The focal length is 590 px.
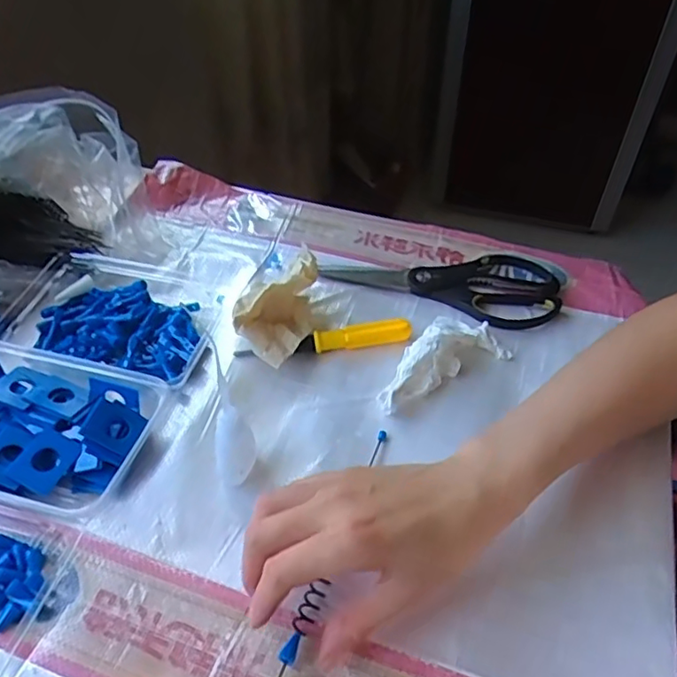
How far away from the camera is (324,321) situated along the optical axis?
0.523 m

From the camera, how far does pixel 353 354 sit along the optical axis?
492mm

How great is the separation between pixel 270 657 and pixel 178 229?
433mm

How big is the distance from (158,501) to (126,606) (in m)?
0.069

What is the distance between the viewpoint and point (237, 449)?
0.389 meters

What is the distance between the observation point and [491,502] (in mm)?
333

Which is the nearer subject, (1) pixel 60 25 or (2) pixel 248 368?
(2) pixel 248 368

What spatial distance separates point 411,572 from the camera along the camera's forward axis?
0.314 metres

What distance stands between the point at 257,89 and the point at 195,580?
54.31 inches

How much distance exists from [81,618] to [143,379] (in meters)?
0.159

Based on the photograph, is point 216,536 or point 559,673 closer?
point 559,673

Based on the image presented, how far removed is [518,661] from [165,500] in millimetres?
240

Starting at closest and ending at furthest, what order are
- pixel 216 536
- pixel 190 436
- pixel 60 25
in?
pixel 216 536
pixel 190 436
pixel 60 25

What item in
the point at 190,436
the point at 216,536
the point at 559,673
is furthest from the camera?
the point at 190,436

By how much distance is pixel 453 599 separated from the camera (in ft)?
1.156

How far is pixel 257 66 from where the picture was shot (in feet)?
4.708

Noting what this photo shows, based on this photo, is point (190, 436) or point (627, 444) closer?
point (627, 444)

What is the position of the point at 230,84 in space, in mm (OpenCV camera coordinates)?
(-263, -620, 1450)

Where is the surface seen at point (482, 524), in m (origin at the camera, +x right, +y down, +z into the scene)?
(0.080, 0.104, 0.332)

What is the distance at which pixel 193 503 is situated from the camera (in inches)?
15.82

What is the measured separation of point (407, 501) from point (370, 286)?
0.270 metres

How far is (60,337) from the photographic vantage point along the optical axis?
500 mm

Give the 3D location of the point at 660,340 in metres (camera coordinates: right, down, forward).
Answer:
(0.216, 0.001, 0.399)
